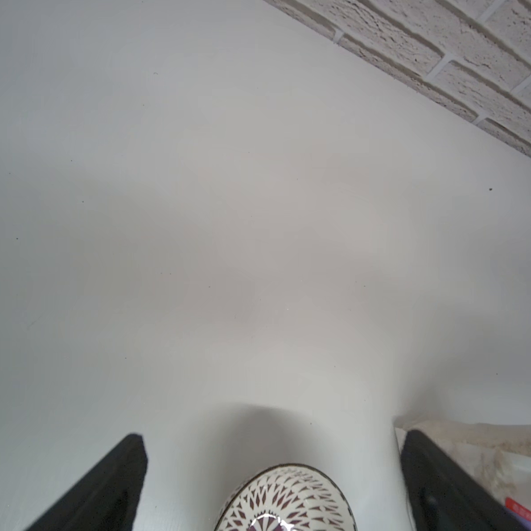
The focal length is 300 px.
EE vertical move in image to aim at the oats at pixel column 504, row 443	down
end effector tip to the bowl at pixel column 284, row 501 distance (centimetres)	18.3
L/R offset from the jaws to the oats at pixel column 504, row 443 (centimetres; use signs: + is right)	18.4
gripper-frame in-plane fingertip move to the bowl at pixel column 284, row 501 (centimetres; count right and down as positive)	(0.5, 16.9)
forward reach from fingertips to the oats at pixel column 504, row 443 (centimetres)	9.4
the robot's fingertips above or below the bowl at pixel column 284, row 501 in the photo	above
